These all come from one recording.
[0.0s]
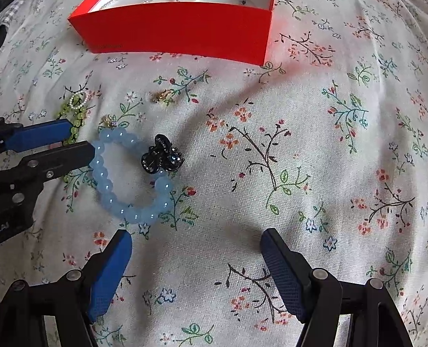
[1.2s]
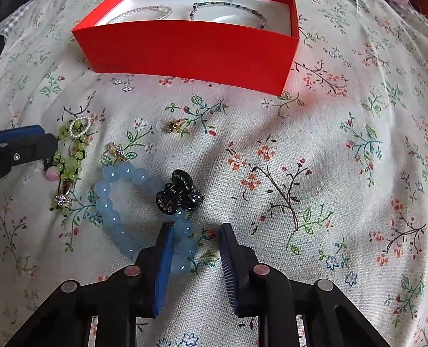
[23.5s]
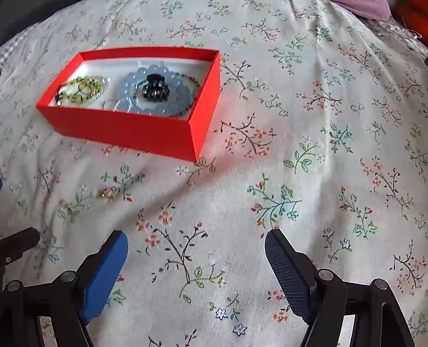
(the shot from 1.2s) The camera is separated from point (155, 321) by 10 cm.
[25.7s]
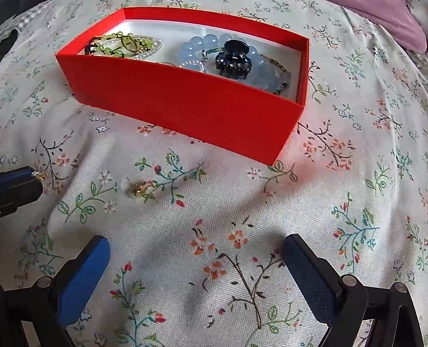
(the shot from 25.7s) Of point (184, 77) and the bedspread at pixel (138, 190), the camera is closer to point (184, 77).
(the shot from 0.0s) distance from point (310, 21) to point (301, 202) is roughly 19 cm
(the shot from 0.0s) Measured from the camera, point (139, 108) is 15 cm away.
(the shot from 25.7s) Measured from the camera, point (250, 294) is 10 cm away.
